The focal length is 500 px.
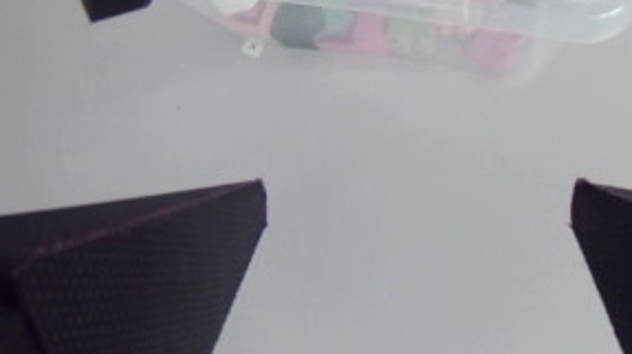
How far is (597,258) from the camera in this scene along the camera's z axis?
0.097m

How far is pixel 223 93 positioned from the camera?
401 millimetres

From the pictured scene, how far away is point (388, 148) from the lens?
355 mm

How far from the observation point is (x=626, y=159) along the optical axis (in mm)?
302

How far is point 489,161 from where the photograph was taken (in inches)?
13.09

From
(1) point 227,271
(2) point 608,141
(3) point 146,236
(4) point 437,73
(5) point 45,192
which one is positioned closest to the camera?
(3) point 146,236

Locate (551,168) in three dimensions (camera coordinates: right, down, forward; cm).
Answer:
(16.0, -0.2, 31.9)

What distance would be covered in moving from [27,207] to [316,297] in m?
0.316

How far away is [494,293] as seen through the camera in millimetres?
323

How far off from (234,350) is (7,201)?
0.300 m

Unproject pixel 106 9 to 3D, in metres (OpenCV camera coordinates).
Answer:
(-0.062, -0.044, 0.129)

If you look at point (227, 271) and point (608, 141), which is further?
point (608, 141)

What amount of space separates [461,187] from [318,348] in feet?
0.515

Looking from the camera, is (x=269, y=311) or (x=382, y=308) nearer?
(x=382, y=308)

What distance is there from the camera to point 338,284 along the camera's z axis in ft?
1.169

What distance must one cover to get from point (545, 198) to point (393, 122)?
0.121m

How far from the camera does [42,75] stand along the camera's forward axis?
474mm

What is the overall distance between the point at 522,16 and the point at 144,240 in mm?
157

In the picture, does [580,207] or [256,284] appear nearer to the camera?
[580,207]

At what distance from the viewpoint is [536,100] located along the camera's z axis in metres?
0.326

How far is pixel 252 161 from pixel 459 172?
15.5 cm

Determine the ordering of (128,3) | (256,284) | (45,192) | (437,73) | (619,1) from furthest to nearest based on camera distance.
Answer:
(45,192), (256,284), (437,73), (619,1), (128,3)

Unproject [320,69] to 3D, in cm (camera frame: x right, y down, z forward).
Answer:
(0.3, -8.2, 37.7)
